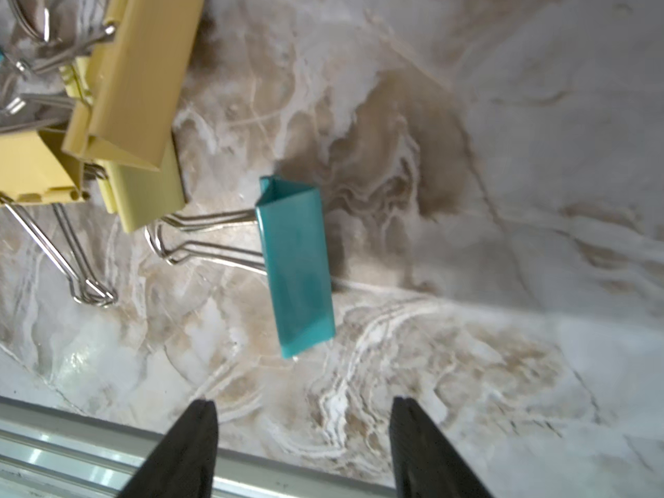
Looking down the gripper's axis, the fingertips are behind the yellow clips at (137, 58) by 2.9 cm.
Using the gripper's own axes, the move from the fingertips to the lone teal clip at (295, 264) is 0.4 cm left, 3.0 cm up and 2.4 cm forward.
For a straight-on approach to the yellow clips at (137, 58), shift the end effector 4.1 cm left and 8.2 cm up.
